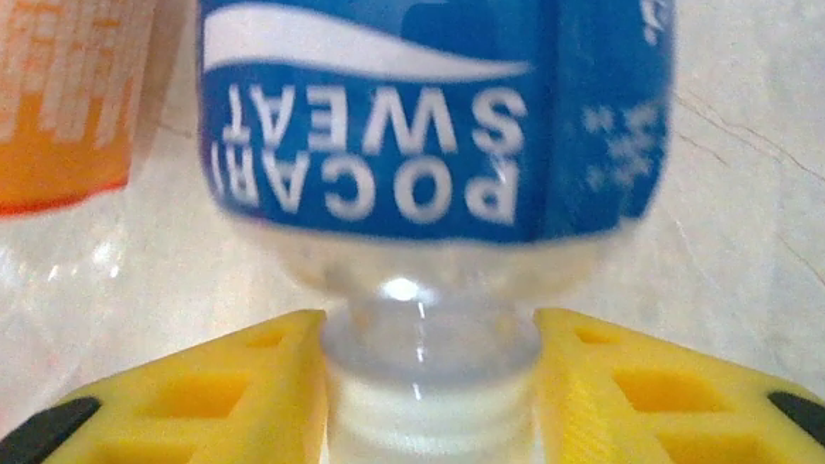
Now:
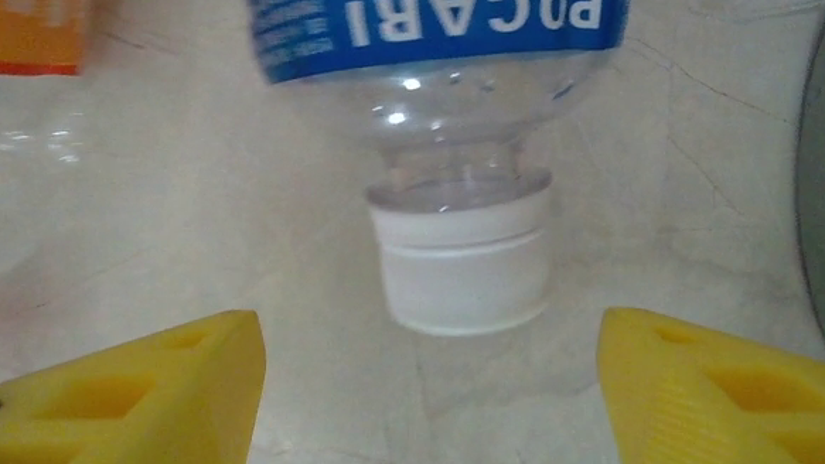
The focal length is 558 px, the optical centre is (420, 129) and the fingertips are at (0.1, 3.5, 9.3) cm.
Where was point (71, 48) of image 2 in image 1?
[120, 162]
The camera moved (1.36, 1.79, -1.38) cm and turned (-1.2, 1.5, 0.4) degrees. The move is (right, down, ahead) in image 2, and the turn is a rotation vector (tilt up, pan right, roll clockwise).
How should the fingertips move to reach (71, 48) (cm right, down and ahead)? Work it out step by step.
Same point in image 1: (120, 162)
Lens distortion: small
With the camera's turn undone = (120, 162) rotated by (1.2, -1.5, -0.4) degrees = (101, 153)
Parallax in y = 153 - 48 = 105 px
Pixels from centre = 153 - 129 = 24 px
Depth = (focal length × move down - pixels from centre × move ahead) / parallax = (558 × 1.79 - 24 × (-1.38)) / 105 = (998.82 - (-33.12)) / 105 = 1031.94 / 105 = 9.8 cm
Right of the camera = (x - centre x) × depth / focal length = (71 - 420) × 9.8 / 558 = -6.1 cm
Down from the camera = (y - centre y) × depth / focal length = (48 - 129) × 9.8 / 558 = -1.4 cm
From the fingertips = (right, down, depth) - fingertips = (-6.1, -1.4, 9.8) - (0.1, 3.5, 9.3) = (-6.2, -4.9, 0.5) cm
Is that point where the fingertips would close? no
